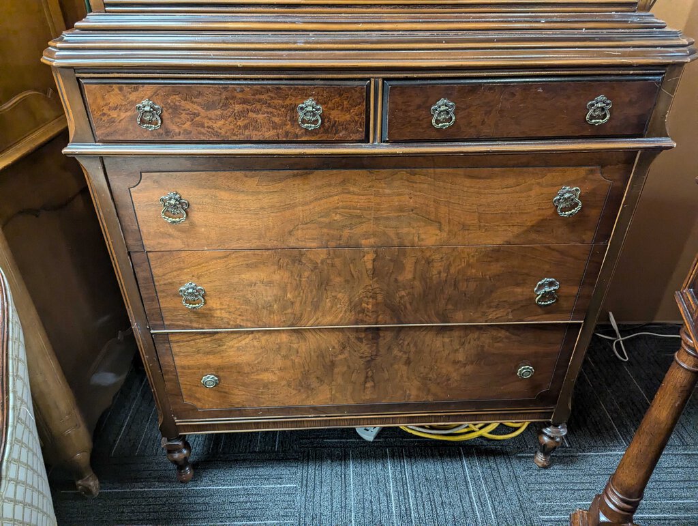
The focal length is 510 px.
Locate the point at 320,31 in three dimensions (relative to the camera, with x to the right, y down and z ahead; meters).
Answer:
(-0.06, -0.44, 0.97)

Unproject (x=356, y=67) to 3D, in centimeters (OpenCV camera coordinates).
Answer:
(1, -36, 93)

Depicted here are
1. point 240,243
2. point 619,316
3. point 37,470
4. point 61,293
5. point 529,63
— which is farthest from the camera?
point 619,316

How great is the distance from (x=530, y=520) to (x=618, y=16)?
1.25m

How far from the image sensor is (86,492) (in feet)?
4.72

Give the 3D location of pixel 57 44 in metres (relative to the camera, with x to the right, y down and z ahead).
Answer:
(-0.53, -0.40, 0.92)

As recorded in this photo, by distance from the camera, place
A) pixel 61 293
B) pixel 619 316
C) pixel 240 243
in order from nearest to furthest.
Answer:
pixel 240 243
pixel 61 293
pixel 619 316

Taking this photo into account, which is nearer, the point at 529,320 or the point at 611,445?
the point at 529,320

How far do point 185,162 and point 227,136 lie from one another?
0.11m

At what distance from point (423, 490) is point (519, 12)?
49.0 inches

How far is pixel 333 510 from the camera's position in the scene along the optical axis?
4.61ft

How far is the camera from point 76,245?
1436mm

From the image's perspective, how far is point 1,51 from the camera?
113cm

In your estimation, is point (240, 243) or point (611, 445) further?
point (611, 445)

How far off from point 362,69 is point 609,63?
18.1 inches

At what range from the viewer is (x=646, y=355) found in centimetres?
190

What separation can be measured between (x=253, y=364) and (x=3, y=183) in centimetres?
71

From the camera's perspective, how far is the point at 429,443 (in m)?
1.59

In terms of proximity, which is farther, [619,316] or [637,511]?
[619,316]

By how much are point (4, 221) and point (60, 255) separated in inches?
8.9

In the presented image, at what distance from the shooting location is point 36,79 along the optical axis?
1.24 metres

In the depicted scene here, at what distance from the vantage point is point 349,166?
3.42ft

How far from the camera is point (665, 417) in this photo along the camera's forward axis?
1.06 meters
